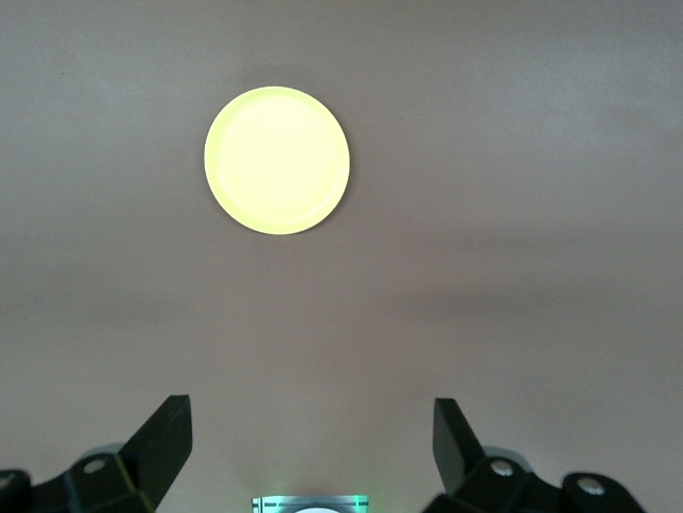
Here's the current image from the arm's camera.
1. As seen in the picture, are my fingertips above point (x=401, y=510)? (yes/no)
Yes.
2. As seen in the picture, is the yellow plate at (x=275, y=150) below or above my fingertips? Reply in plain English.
In the picture, the yellow plate at (x=275, y=150) is above the fingertips.
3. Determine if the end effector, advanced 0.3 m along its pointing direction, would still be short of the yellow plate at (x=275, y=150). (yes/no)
Yes
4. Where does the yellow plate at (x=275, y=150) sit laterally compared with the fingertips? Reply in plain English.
Relative to the jaws, the side-to-side position of the yellow plate at (x=275, y=150) is 7.4 cm left.
